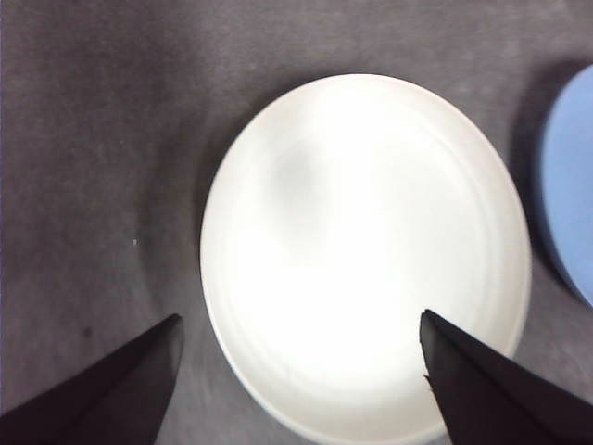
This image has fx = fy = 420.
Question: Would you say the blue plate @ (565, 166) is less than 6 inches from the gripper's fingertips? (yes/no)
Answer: no

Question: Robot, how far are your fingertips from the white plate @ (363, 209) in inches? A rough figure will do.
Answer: 6

